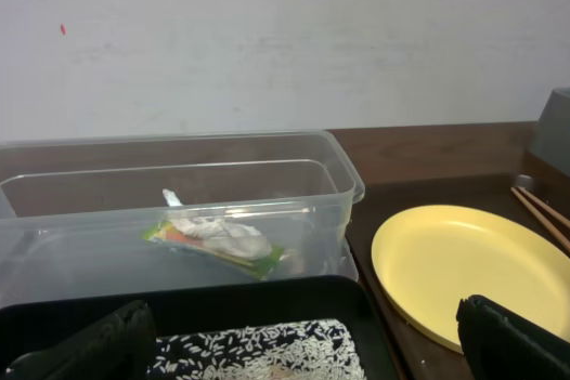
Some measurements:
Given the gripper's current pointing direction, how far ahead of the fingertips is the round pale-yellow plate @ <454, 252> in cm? 21.9 cm
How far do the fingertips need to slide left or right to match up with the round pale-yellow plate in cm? right by 15.1 cm
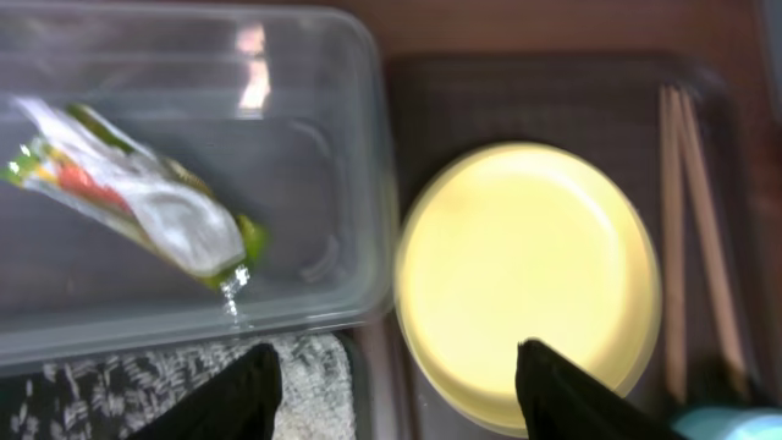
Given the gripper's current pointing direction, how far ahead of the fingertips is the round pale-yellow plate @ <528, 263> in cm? 16.9 cm
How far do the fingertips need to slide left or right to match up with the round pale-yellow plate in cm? right by 9.5 cm
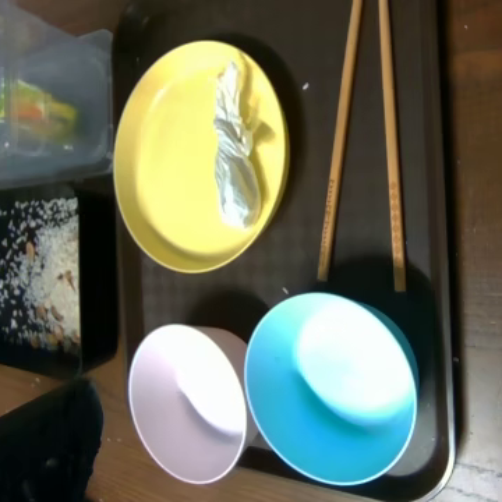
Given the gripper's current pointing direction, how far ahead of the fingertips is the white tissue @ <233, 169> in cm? 25.8 cm
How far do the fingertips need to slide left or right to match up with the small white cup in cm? left by 10.1 cm
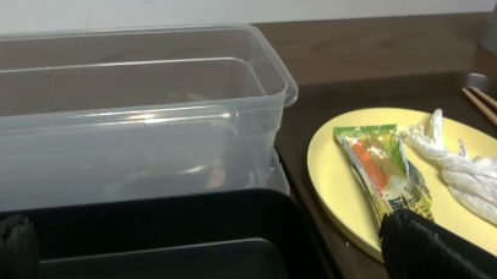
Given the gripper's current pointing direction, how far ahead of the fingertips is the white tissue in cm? 15.5 cm
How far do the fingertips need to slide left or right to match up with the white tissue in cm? right by 21.0 cm
